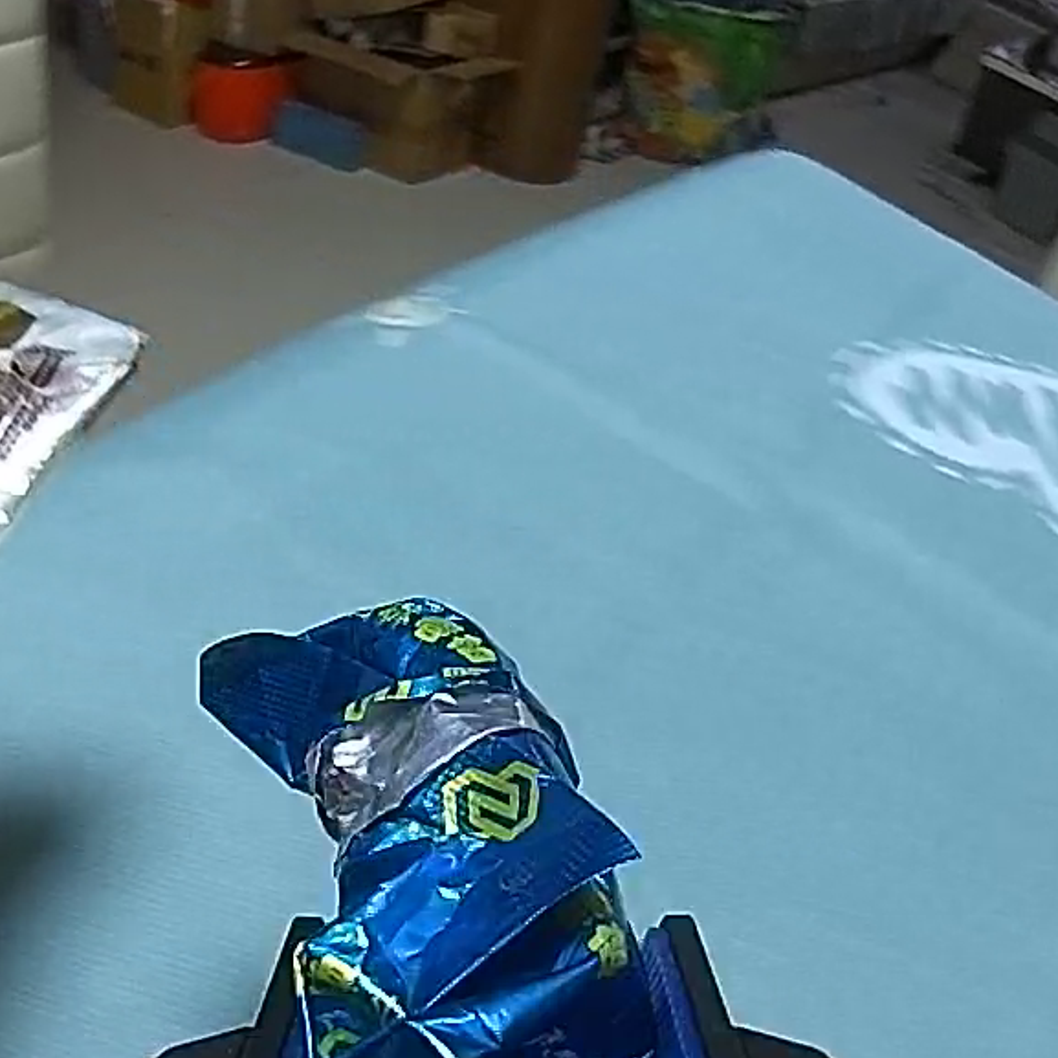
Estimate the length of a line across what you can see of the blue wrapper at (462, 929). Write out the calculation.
Physical size ≈ 3.1 cm
Opposite edges: (299, 978), (614, 885)
Size in the image = √((614 − 299)² + (978 − 885)²) = 328 px
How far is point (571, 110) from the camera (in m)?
2.118
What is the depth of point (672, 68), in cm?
223.3
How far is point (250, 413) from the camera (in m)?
0.311
